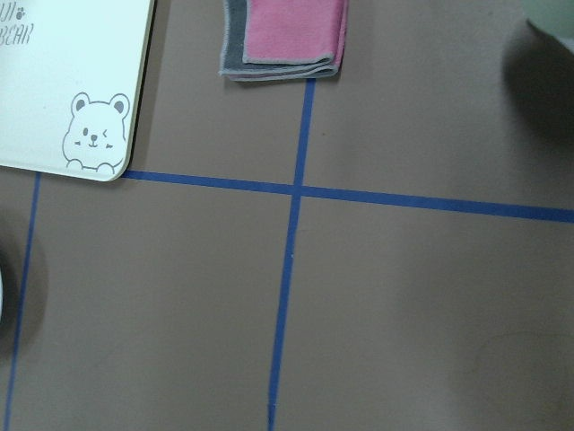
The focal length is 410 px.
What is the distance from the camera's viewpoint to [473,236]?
1.105 ft

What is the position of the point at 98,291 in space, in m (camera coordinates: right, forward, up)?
(-0.224, 0.490, -0.092)

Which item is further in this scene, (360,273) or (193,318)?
(193,318)

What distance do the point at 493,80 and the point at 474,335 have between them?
20.5 cm

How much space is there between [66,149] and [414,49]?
41.1cm

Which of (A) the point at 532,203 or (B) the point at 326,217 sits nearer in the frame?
(A) the point at 532,203

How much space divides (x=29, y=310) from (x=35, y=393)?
0.106 m

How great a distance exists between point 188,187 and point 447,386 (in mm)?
314

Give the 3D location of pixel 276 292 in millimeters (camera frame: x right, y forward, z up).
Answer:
(-10, 403, -76)

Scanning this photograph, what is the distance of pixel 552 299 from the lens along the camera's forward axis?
0.989 ft

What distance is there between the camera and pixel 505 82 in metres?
0.321

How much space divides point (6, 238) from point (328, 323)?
0.452 metres

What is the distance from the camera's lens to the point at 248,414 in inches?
16.11

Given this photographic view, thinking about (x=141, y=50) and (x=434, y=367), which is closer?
(x=434, y=367)

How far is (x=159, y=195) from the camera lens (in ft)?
1.523

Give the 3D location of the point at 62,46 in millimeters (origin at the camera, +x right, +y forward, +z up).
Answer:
(-281, 516, 210)

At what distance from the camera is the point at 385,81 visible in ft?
1.226

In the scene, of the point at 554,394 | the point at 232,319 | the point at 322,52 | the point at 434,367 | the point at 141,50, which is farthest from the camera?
the point at 141,50

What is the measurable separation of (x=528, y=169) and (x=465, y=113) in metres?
0.069

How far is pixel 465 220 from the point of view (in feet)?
1.098

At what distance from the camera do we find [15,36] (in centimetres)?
55.1

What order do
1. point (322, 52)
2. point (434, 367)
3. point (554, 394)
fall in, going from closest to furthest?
point (554, 394), point (434, 367), point (322, 52)

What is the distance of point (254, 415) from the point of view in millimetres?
407
